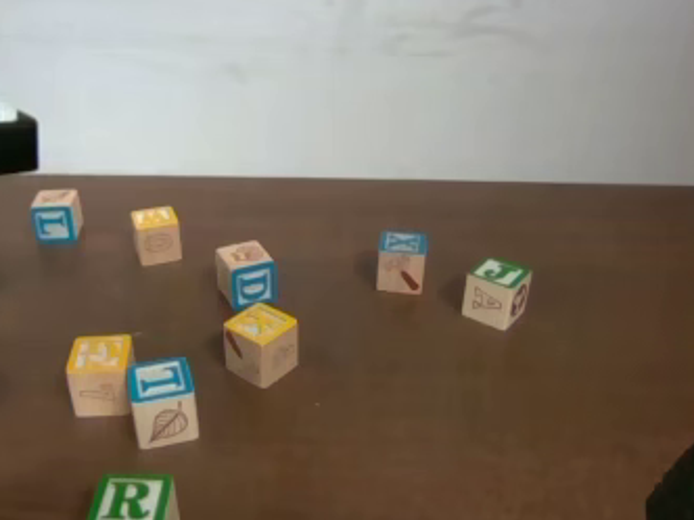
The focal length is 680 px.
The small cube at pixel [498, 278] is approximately 0.036 metres in width.
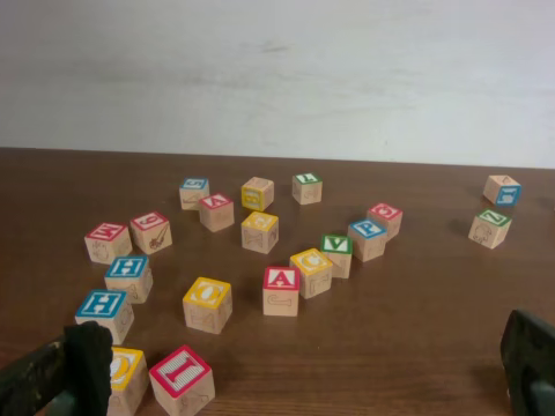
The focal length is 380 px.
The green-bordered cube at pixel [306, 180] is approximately 0.038 metres in width.
